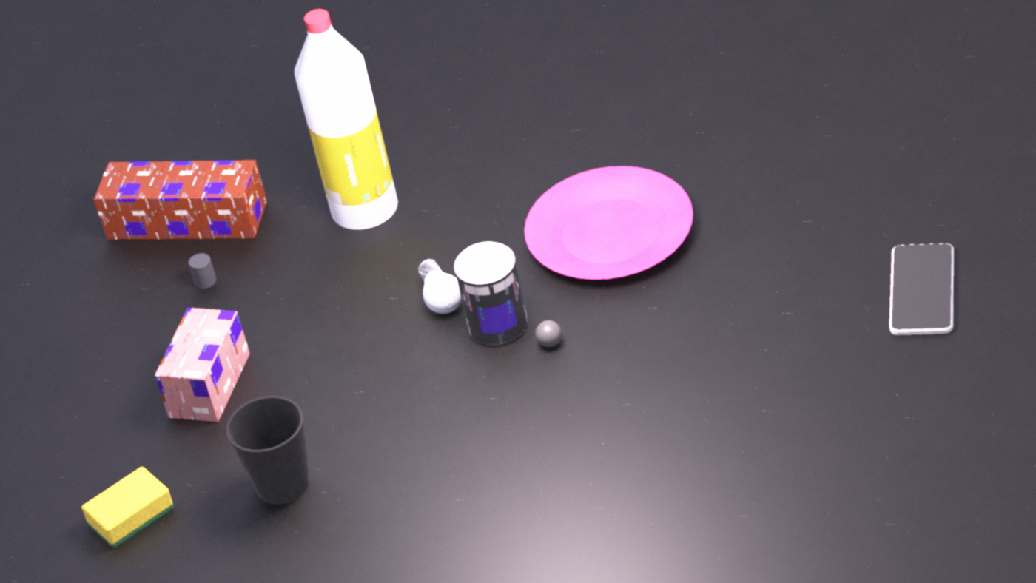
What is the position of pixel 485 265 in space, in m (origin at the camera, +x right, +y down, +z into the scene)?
(-0.039, -0.032, 3.504)

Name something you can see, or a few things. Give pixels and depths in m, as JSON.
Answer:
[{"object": "cylinder", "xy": [202, 271], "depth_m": 3.703}, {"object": "bottle", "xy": [344, 127], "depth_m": 3.649}]

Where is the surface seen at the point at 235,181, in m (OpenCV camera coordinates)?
(-0.363, -0.141, 3.759)

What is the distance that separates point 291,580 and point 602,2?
1.09 m

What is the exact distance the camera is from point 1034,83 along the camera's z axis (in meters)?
3.77

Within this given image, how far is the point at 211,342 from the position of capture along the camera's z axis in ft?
11.60

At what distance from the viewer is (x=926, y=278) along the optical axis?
11.538ft

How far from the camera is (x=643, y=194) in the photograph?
3711 mm

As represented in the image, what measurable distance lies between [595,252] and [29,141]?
2.824 feet

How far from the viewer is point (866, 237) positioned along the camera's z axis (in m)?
3.60

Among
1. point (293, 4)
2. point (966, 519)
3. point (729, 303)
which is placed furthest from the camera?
point (293, 4)

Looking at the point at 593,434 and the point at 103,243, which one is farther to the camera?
the point at 103,243

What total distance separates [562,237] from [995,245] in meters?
0.54

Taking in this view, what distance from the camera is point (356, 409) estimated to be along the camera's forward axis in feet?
11.53

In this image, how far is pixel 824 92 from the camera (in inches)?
150.39

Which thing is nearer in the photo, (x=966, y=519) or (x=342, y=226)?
(x=966, y=519)

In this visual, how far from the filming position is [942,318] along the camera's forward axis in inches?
136.30

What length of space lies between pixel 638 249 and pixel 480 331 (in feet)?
0.79
